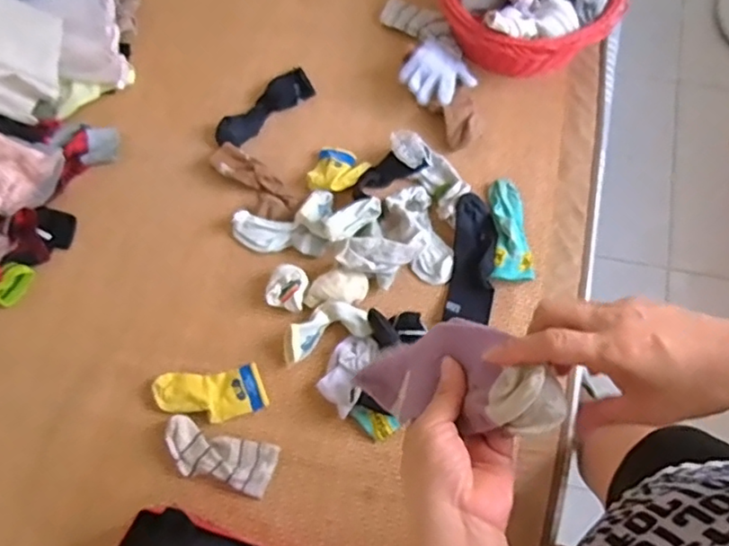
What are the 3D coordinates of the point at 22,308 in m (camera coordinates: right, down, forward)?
(-0.502, 0.052, 0.883)

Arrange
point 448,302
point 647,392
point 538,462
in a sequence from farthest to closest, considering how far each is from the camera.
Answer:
point 448,302
point 538,462
point 647,392

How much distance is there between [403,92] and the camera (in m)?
0.960

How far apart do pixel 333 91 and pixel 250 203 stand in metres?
0.232

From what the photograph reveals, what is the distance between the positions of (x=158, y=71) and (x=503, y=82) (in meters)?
0.570

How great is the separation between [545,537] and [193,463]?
0.461 metres

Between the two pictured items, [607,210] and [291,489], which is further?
[607,210]

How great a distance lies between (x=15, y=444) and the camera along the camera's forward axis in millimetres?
818

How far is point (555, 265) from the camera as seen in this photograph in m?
0.860

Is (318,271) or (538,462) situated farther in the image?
(318,271)

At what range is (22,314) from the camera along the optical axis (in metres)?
0.881

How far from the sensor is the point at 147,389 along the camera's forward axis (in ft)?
2.772

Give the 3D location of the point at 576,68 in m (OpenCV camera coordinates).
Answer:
(0.340, -0.328, 0.966)

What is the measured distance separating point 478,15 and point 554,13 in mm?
113

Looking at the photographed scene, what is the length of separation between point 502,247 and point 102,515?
2.110ft

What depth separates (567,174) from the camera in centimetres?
90.3

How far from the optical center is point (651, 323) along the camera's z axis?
0.365 meters

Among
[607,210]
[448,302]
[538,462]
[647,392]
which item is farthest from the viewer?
[607,210]

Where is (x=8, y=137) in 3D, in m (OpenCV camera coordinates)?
(-0.526, -0.200, 0.890)

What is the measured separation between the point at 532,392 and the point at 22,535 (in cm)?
70.9

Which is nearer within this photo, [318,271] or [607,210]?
[318,271]

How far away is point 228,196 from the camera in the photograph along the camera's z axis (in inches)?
36.59

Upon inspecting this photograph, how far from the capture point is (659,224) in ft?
4.442
